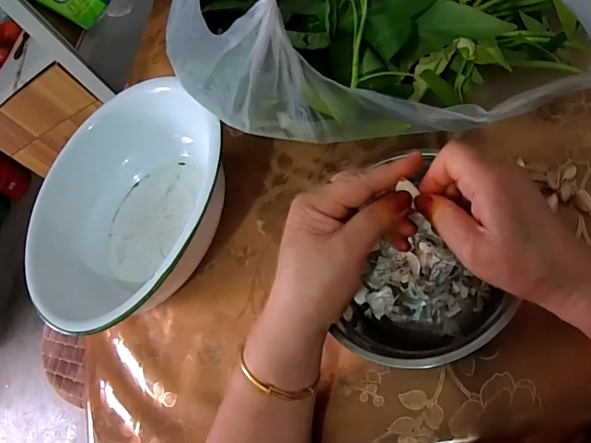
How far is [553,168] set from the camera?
363 millimetres

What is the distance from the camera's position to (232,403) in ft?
1.021

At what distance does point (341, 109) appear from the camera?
1.019 ft

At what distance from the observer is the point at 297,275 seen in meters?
0.283

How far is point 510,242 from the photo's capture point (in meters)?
0.233

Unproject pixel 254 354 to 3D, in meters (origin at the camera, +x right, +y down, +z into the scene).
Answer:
(-0.029, 0.091, 0.304)

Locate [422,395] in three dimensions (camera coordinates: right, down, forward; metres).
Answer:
(0.101, 0.139, 0.338)

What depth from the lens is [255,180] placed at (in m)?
0.499

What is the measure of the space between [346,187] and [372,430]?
0.663 feet

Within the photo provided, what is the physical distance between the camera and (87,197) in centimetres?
56.0

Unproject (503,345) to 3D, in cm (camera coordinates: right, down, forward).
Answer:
(16.5, 9.7, 32.6)

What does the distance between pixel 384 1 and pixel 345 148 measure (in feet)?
0.569

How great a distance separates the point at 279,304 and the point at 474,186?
0.469 ft

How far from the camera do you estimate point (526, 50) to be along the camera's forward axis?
38.7 centimetres

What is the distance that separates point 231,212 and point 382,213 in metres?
0.241

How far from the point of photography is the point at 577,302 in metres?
0.225
